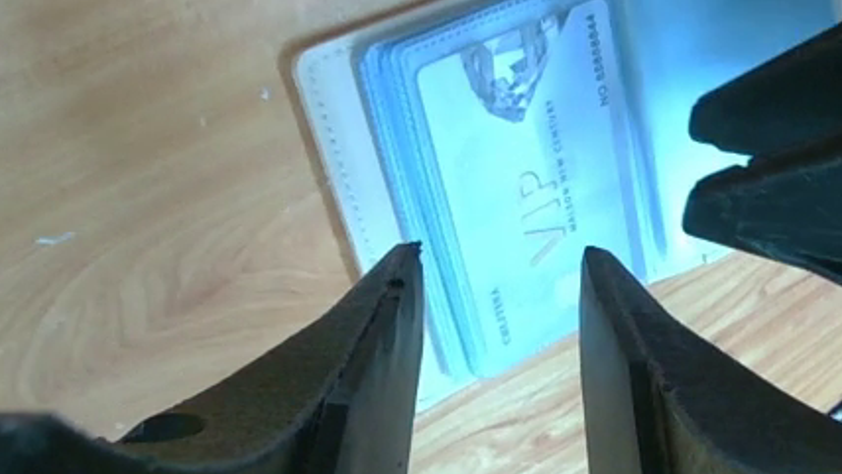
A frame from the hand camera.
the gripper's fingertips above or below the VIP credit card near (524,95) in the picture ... below
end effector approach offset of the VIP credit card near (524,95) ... 2.4 inches
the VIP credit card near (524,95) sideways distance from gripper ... 0.2 inches right
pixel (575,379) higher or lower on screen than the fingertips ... lower
